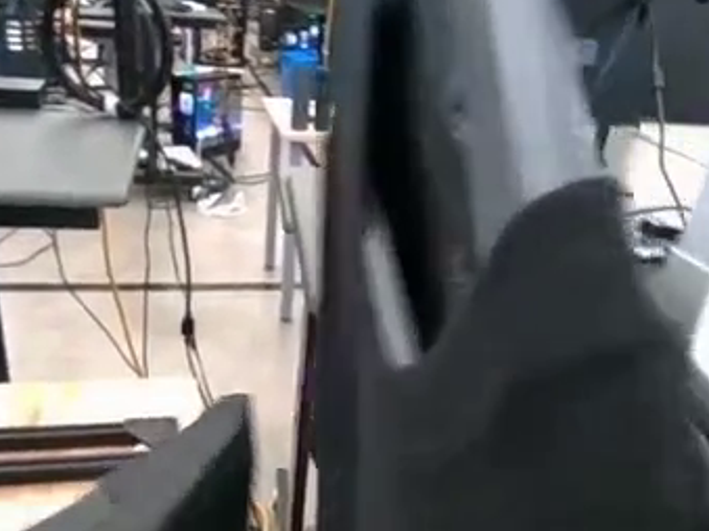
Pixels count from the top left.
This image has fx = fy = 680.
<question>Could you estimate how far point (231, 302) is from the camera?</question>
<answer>Approx. 280.6 centimetres.</answer>
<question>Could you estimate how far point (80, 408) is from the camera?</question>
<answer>Approx. 79.4 centimetres.</answer>
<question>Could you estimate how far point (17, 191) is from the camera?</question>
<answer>Approx. 95.1 centimetres.</answer>
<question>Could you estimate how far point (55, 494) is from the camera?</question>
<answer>Approx. 66.8 centimetres.</answer>
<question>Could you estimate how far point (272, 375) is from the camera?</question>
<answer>Approx. 236.2 centimetres.</answer>
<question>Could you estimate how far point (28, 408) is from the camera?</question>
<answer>Approx. 78.3 centimetres.</answer>
